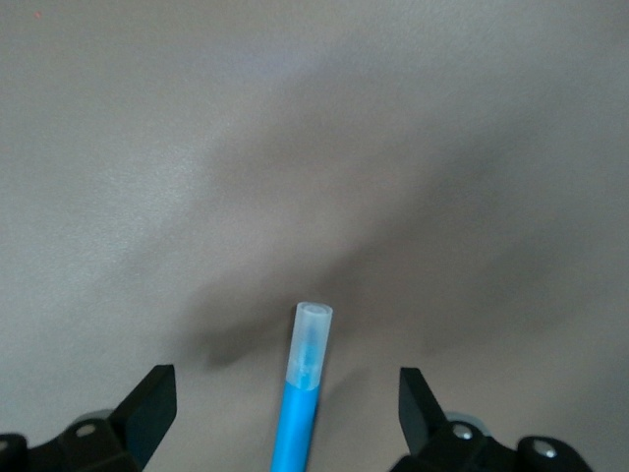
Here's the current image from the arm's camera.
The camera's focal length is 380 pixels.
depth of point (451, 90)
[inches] 6 in
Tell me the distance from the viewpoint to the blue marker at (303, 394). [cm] 17 cm
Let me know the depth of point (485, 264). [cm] 17 cm
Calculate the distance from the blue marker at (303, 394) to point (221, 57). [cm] 15 cm
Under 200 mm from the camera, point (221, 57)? yes
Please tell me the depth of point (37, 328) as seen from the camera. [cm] 16 cm
